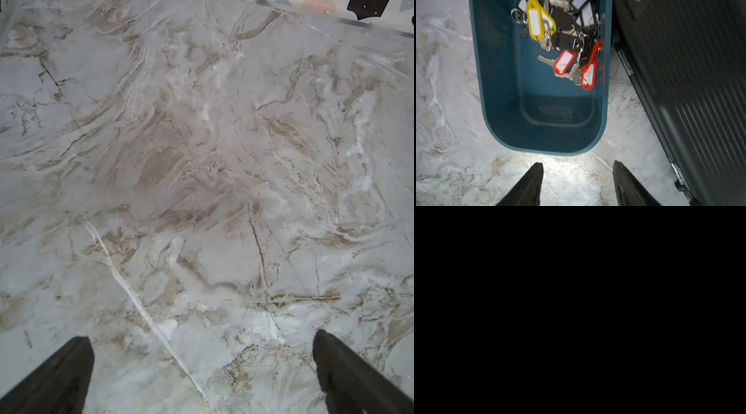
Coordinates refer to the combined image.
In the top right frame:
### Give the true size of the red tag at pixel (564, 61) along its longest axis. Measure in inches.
1.6 in, roughly.

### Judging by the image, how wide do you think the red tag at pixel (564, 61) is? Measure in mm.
About 23 mm.

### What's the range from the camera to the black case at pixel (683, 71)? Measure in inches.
Approximately 4.5 in.

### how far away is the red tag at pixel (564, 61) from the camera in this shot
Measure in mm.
190 mm or so.

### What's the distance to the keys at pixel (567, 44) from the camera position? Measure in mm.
About 183 mm.

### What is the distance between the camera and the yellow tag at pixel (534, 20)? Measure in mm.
The camera is 175 mm from the yellow tag at pixel (534, 20).

